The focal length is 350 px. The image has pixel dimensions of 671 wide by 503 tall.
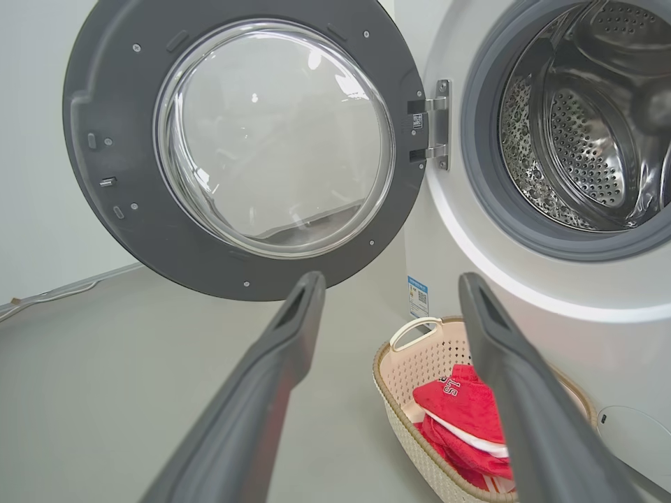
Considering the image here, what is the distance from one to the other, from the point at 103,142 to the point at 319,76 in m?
0.26

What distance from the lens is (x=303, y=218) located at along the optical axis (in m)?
0.48

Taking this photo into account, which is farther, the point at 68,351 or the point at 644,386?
the point at 68,351

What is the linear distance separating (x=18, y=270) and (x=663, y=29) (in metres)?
1.51

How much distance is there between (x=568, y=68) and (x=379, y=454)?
2.188 ft

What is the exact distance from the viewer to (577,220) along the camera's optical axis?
0.47 meters

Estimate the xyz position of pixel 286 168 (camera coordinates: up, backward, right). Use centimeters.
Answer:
(10.8, -46.0, -6.3)

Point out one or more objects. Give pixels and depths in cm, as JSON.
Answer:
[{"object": "washing machine", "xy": [665, 335], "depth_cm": 33.6}, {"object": "hinge", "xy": [438, 126], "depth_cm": 55.8}]

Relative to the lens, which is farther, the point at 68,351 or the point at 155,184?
the point at 68,351

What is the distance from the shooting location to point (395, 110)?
508mm

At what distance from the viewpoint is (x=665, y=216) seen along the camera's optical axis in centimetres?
32.1

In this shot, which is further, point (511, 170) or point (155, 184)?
point (511, 170)

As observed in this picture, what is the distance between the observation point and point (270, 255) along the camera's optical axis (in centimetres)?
46.5

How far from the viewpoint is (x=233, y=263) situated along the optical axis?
0.50m

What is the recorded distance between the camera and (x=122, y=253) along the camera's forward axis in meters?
1.18

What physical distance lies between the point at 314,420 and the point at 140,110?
549mm

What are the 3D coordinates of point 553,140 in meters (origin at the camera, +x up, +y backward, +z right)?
(0.177, -0.508, 0.339)

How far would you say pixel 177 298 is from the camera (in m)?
1.10
